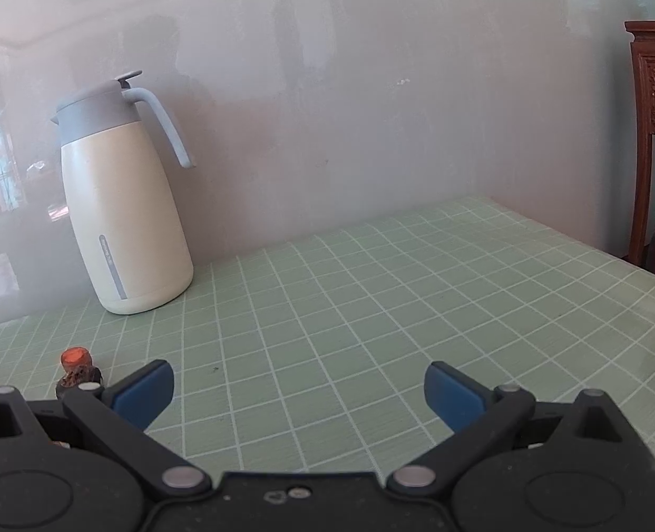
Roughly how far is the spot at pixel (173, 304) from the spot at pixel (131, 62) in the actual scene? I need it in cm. About 32.2 centimeters, straight-line.
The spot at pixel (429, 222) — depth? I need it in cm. Estimated at 52.1 centimeters.
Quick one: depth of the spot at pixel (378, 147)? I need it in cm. Maybe 55.2 centimeters.
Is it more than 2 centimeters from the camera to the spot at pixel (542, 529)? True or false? true
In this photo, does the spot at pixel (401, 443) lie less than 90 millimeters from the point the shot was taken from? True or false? false
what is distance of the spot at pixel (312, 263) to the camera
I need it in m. It's 0.456 meters away.
